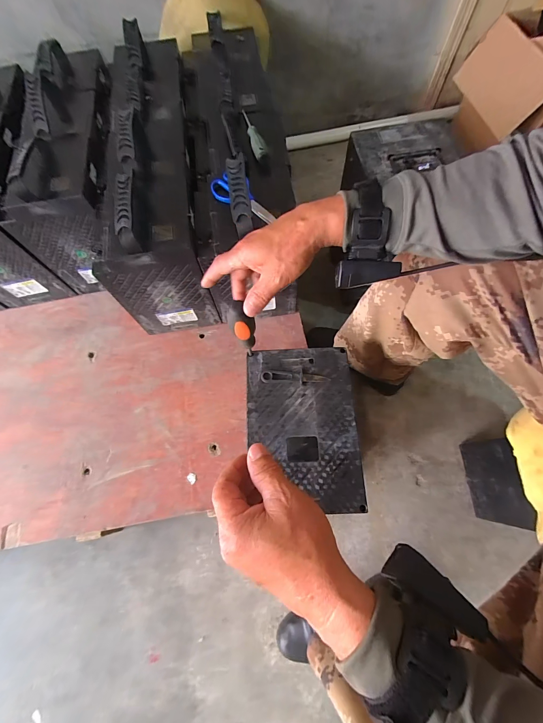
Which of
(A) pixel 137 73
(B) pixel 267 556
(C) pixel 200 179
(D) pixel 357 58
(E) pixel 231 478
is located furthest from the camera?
(D) pixel 357 58

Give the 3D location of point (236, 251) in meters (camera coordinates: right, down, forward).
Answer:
(-0.040, -0.126, 0.346)

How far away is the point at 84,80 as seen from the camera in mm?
665

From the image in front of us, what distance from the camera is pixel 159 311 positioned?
2.073 ft

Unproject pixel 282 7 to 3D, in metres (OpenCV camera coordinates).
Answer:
(0.029, -0.910, 0.779)

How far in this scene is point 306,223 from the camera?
31.4 cm

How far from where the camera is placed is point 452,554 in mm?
643

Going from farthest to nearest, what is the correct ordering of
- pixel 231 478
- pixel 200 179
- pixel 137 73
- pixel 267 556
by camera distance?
pixel 137 73
pixel 200 179
pixel 231 478
pixel 267 556

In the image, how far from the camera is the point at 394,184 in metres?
0.302

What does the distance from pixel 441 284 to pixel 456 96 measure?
43.59 inches

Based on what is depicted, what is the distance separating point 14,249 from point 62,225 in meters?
0.126

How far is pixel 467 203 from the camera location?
28.0 cm

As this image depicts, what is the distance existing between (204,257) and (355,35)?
0.896m

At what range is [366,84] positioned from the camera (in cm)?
97.7

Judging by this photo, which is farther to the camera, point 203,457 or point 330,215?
point 203,457

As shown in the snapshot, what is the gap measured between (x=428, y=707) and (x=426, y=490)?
1.879 feet

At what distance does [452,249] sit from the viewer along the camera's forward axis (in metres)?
0.307

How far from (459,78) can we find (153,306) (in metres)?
1.117

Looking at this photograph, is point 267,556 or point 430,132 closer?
point 267,556

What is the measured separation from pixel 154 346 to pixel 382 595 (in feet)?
2.097

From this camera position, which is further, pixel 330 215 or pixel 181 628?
pixel 181 628

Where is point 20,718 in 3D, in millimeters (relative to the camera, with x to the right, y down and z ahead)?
(-473, 675, 574)

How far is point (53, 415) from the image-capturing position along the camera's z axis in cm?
66.7
